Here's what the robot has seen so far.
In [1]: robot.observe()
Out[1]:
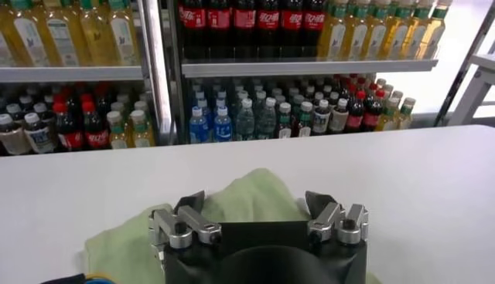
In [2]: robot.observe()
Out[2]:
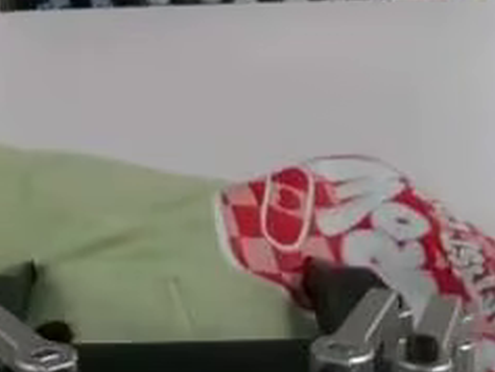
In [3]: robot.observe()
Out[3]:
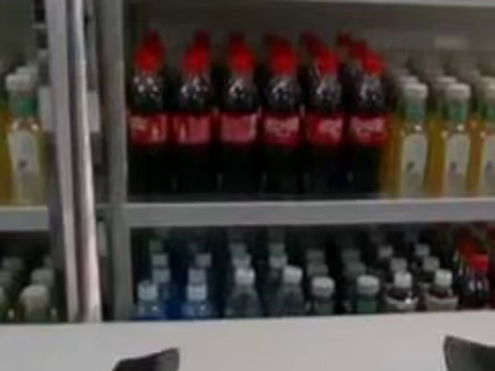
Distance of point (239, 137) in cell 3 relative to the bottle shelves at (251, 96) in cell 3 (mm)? 68
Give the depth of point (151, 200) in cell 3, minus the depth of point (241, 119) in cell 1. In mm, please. 466
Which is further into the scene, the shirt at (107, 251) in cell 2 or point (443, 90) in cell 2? point (443, 90) in cell 2
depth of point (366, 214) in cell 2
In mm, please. 258
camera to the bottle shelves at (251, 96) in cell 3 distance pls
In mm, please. 1088
